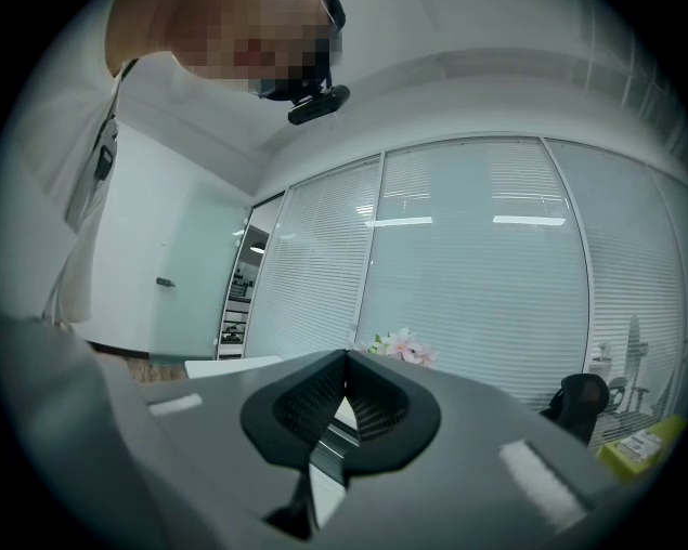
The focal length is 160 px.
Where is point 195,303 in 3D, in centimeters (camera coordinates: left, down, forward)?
(195.2, 38.7, 171.1)

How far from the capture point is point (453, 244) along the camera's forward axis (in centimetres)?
64.7

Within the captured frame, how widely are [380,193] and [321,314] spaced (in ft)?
2.740

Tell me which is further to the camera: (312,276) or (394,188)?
(312,276)

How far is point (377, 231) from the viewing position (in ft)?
2.907

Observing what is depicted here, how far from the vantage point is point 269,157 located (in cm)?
237.0

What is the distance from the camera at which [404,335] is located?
1.027ft

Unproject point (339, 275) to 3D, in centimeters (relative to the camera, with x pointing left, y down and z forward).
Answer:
(2.6, 0.3, 96.4)

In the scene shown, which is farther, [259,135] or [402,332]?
[259,135]

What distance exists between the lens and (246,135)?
196.2 cm

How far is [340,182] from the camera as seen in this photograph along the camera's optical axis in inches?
47.61

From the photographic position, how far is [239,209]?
2.097 meters

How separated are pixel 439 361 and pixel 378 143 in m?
1.501

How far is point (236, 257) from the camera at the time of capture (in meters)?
2.119

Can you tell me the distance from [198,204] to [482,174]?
287.7 cm

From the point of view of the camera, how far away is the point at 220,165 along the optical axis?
180.0 centimetres

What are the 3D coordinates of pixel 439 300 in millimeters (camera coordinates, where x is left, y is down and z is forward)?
(-401, 109, 629)

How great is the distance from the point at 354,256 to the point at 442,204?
55.0 centimetres

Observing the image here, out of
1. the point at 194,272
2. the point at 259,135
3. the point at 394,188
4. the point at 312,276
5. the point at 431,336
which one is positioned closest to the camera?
the point at 431,336

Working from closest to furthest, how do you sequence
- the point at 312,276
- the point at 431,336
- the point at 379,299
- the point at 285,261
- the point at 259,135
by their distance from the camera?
the point at 431,336, the point at 379,299, the point at 312,276, the point at 285,261, the point at 259,135

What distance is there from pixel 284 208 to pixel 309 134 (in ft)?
4.291

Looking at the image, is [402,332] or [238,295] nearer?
[402,332]

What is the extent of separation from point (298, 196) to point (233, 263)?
1419mm
